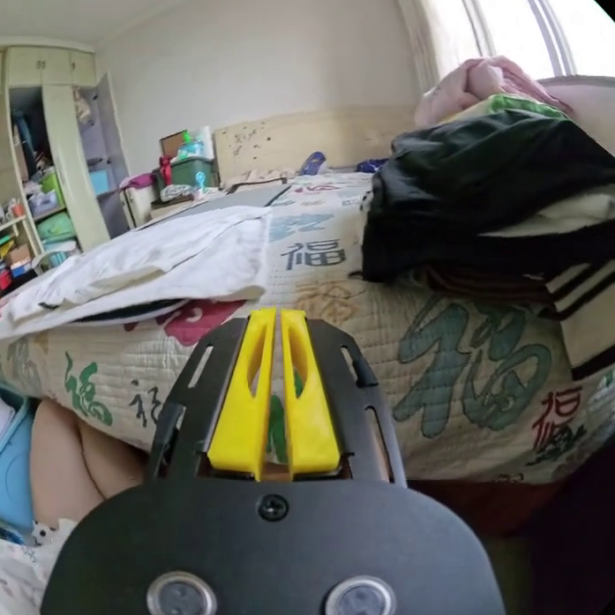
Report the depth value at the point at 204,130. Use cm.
273.3 centimeters or so.
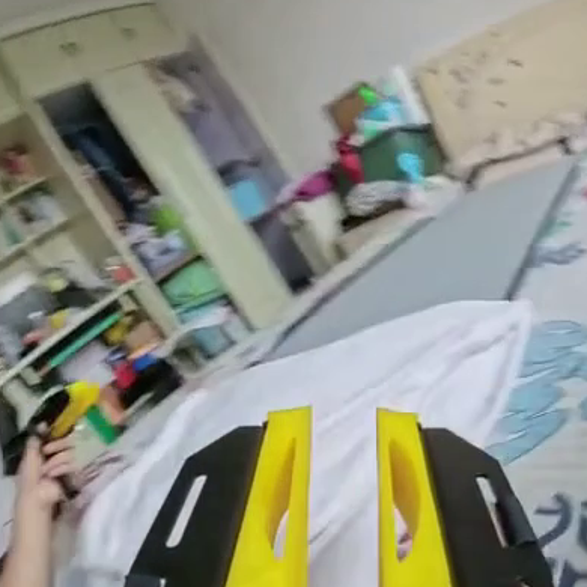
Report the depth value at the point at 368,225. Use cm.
301.8 centimeters or so.
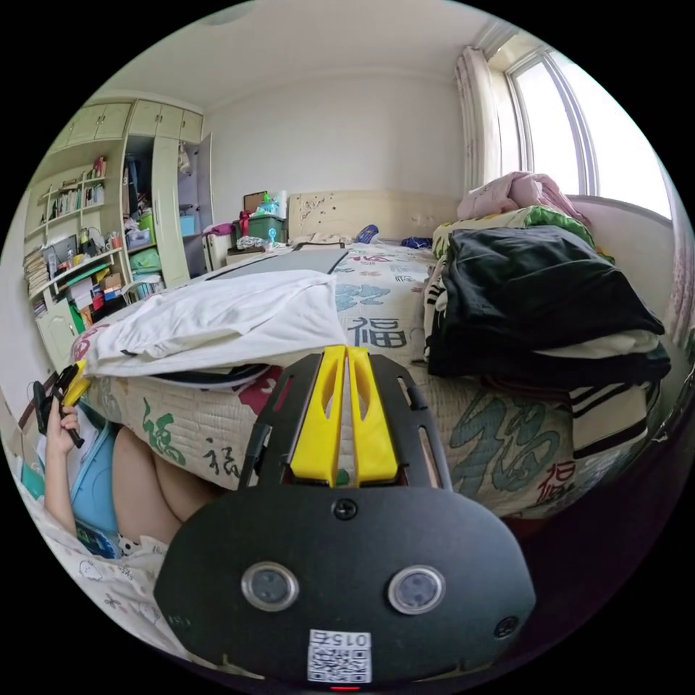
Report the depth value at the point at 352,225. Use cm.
280.7 centimeters or so.
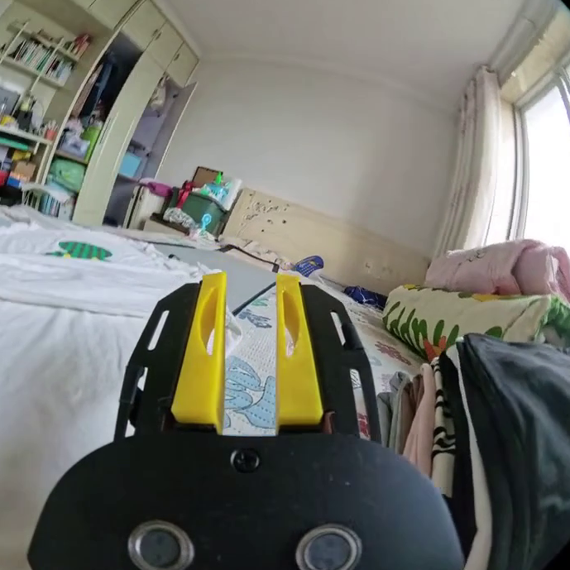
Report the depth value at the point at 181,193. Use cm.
274.8 centimeters or so.
